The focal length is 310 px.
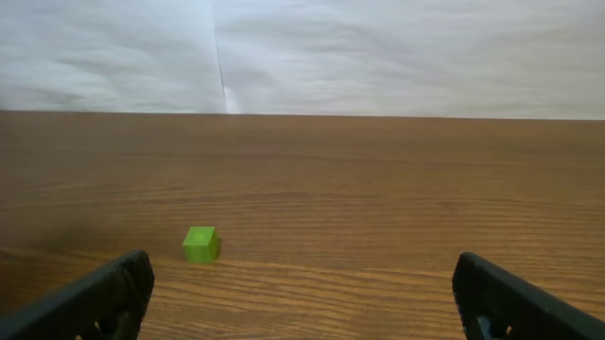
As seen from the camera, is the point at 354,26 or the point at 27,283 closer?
the point at 27,283

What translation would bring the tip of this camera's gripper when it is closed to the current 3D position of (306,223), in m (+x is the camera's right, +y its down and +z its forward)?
(0.006, 0.028, 0.265)

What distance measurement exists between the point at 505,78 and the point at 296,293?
545 mm

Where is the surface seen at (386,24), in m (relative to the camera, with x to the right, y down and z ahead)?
(0.148, -0.260, 0.537)

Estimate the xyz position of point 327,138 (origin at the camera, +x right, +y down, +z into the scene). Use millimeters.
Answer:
(47, -61, 544)

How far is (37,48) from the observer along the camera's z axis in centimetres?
62.9

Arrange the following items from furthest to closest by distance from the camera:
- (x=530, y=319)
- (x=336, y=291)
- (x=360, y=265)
(x=360, y=265) → (x=336, y=291) → (x=530, y=319)

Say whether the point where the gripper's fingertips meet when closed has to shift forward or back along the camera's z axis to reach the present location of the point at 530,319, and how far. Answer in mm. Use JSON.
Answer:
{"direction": "back", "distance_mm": 32}

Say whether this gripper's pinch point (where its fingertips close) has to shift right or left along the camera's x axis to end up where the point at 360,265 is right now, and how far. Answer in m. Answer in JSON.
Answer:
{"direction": "right", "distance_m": 0.059}

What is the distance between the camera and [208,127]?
604 mm

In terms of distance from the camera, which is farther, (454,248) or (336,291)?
(454,248)

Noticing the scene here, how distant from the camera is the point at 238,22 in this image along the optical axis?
562 mm

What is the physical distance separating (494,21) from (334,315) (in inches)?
21.27

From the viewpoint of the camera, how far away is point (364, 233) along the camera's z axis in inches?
13.63

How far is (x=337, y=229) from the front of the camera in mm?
353

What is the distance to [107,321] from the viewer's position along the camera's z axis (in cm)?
7.9

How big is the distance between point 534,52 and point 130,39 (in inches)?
29.14

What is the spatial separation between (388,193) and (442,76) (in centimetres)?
30.3

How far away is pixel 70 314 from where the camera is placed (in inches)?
2.61

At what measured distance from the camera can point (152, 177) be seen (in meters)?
0.46

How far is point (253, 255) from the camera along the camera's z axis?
32.5cm

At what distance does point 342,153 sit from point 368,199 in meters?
0.12

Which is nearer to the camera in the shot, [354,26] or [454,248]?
[454,248]

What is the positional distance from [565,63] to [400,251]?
49.6 centimetres

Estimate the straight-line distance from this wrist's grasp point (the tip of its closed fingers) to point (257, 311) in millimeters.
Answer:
196

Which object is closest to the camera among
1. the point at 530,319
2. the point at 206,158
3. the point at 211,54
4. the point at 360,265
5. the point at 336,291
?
the point at 530,319

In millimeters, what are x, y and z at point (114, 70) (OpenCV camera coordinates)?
(-386, -214, 637)
